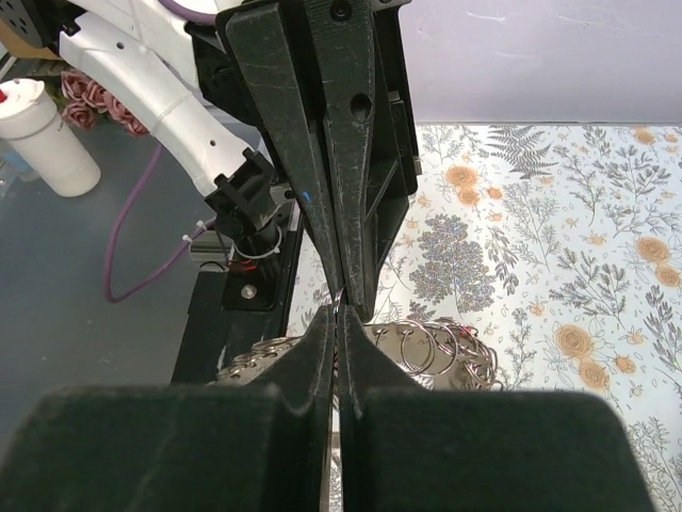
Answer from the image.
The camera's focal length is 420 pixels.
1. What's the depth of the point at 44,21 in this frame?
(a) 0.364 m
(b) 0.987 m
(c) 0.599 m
a
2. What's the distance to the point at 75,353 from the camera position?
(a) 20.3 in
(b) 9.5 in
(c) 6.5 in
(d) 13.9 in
a
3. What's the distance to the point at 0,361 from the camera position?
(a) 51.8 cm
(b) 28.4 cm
a
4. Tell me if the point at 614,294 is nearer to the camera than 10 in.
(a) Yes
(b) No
b
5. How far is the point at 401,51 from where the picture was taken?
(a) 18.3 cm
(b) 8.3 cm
a
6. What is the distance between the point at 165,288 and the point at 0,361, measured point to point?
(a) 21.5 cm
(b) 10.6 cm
a
